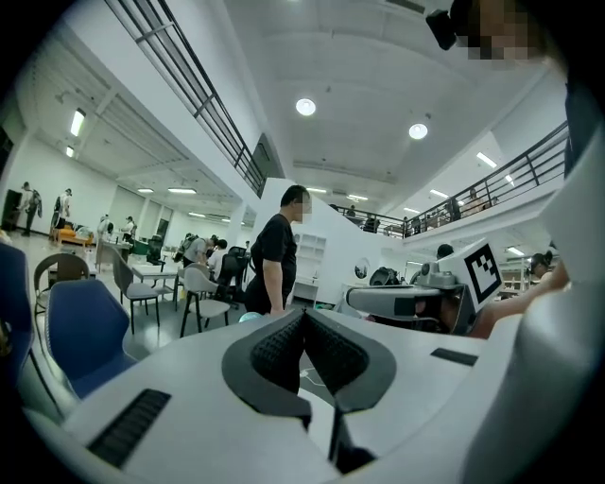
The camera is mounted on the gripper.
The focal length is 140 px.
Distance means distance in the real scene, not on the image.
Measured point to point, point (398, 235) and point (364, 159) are 13.1 feet apart.
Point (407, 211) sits 27.0 feet from the camera.
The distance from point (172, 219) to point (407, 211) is 45.6 feet.
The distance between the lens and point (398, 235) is 20.8 feet.
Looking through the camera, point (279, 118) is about 13.7 feet away.
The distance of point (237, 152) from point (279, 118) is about 8.0 feet.
